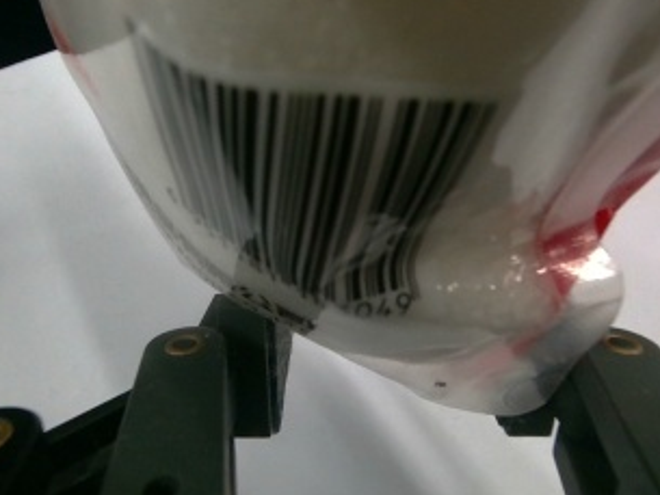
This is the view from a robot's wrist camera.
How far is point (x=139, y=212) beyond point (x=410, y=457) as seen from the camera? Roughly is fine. 73 millimetres
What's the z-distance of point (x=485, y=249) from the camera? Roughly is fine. 47 millimetres
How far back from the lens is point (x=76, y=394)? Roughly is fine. 151 millimetres
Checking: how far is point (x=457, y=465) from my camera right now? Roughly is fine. 125 millimetres
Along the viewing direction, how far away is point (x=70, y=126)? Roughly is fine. 252 millimetres
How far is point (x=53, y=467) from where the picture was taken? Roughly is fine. 61 millimetres
